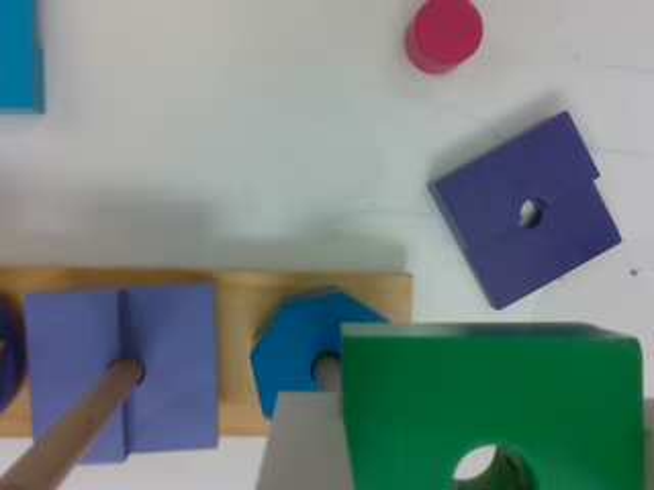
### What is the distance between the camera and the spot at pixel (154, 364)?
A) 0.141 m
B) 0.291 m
B) 0.291 m

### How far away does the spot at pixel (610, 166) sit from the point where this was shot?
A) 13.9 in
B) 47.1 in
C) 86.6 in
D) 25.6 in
A) 13.9 in

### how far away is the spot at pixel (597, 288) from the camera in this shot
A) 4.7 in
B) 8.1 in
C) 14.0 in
C) 14.0 in

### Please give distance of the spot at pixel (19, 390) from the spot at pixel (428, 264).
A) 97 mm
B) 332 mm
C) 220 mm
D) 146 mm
C) 220 mm

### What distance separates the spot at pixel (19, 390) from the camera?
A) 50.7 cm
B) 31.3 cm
B) 31.3 cm

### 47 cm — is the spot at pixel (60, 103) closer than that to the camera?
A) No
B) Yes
B) Yes

